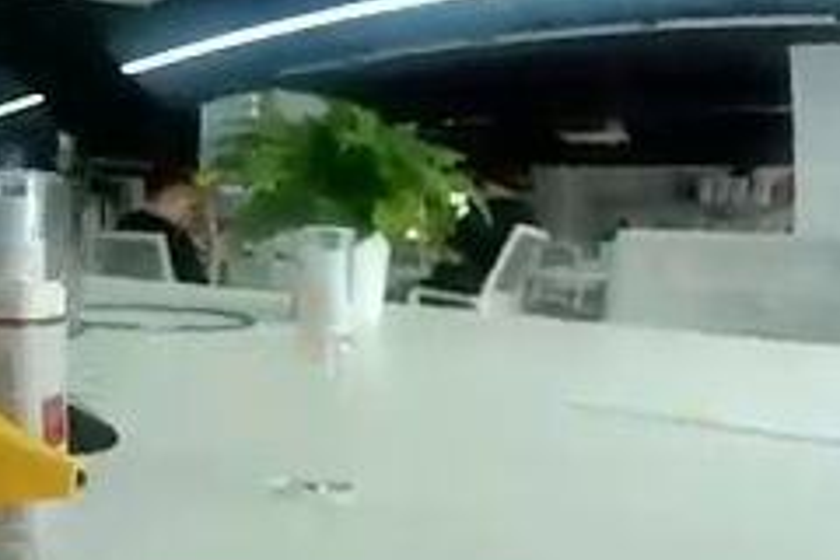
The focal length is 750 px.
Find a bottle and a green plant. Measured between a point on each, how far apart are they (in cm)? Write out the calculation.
Bottle: pixel (8, 208), depth ≈ 19.0 cm
Green plant: pixel (344, 166), depth ≈ 94.9 cm
Offset in the image plane ≈ 17.2 cm
Depth offset = 94.9 - 19.0 = 75.9 cm
Distance = sqrt(offset in the image plane^2 + depth offset^2) = sqrt(17.2^2 + 75.9^2) = 77.8 cm
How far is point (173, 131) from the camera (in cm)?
554.2
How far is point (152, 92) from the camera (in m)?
5.495
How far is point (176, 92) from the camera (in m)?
5.549
